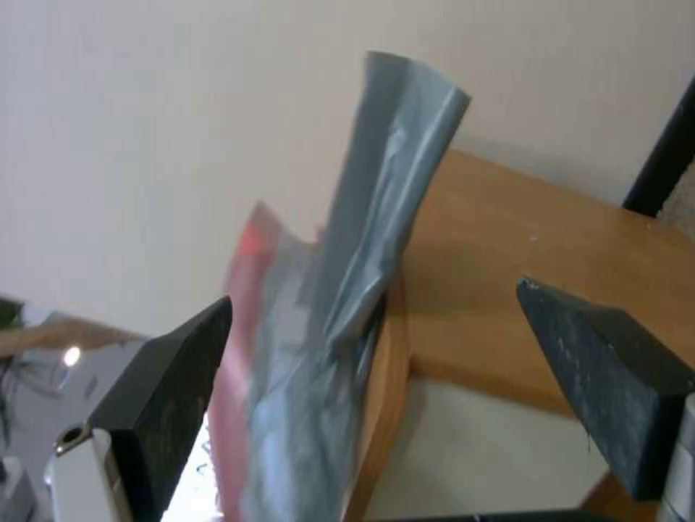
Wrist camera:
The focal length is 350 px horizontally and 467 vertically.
Seen from the camera, the surface at (604,95) lies at a depth of 19.5 inches.
From where the picture was taken, the surface at (439,27) is about 18.1 inches away.
A straight line from the surface at (604,95) to the surface at (74,263) would be 33.9 inches long.
Of the two, the surface at (177,293) and the surface at (659,259), the one nearest the camera is the surface at (659,259).
Between the surface at (452,301) and the surface at (74,263), the one lying at greater depth is the surface at (74,263).
In the real scene, the surface at (659,259) and the surface at (177,293) are separated by 27.8 inches, point to point.
The direct distance between the surface at (452,301) and the surface at (559,425) works out to 3.5 inches.
The camera is separated from the surface at (559,425) by 8.9 inches.
